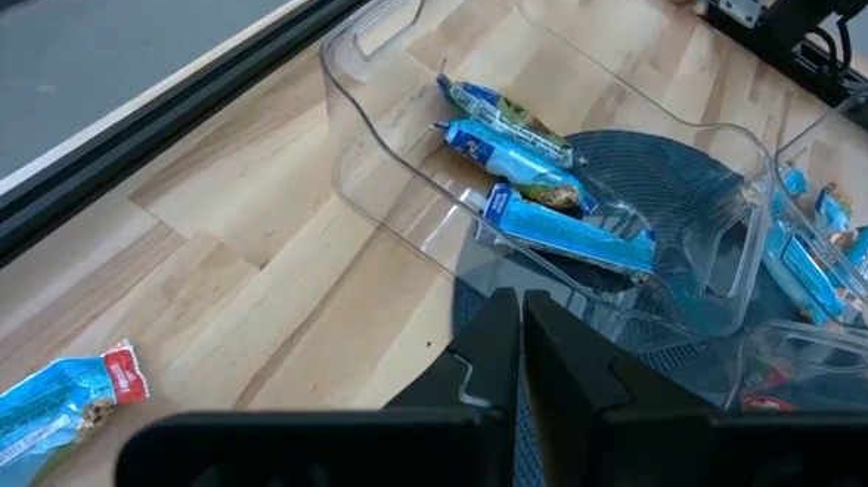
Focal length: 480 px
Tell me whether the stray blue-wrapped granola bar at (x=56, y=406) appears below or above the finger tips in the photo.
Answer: In the photo, the stray blue-wrapped granola bar at (x=56, y=406) is below the finger tips.
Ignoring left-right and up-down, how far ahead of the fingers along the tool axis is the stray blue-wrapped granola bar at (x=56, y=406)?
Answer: 6.9 centimeters ahead.
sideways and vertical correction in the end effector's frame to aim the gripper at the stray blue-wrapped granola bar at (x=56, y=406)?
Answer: It's 19.3 centimeters left and 8.9 centimeters down in the gripper's frame.
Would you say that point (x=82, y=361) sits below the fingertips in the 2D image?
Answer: Yes.
